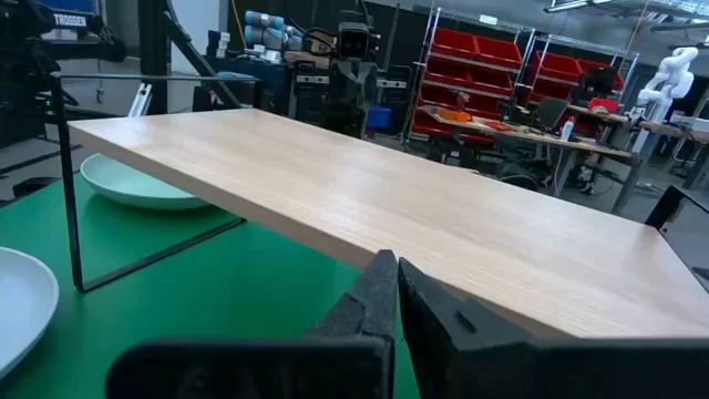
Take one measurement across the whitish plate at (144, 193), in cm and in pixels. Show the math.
Actual span ≈ 14.1 cm
Edges: (81, 166), (180, 209)
Span in pixels = √((180 − 81)² + (209 − 166)²) = 108 px
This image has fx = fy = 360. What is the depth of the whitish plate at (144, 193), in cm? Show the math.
Depth = focal length × actual span ÷ span in pixels = 360 × 14.1 ÷ 108 = 47.0 cm
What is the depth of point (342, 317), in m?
0.066
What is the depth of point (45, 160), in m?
2.318
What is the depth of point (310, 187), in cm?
21.9
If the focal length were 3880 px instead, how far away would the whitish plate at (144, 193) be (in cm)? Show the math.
Depth = focal length × actual span ÷ span in pixels = 3880 × 14.1 ÷ 108 = 506.6 cm
